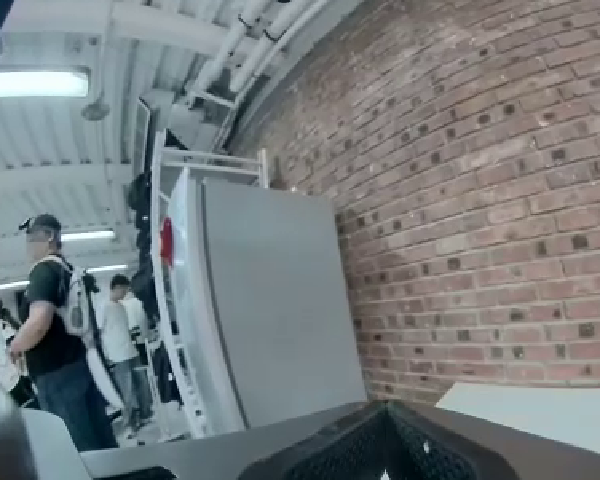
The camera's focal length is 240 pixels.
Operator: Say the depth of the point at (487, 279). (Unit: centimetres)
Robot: The distance between the lens and the point at (487, 279) is 52.9 centimetres.
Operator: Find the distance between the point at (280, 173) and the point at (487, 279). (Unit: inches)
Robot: The distance of the point at (280, 173) from the point at (487, 279) is about 50.4 inches.
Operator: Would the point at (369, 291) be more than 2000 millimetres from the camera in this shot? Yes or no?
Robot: no
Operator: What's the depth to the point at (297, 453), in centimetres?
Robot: From the lens, the point at (297, 453) is about 5.7 centimetres away.
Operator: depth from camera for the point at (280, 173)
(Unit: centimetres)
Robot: Seen from the camera, the point at (280, 173) lies at a depth of 151.8 centimetres.
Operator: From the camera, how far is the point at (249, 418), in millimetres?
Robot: Measured from the camera, the point at (249, 418) is 603 millimetres away.
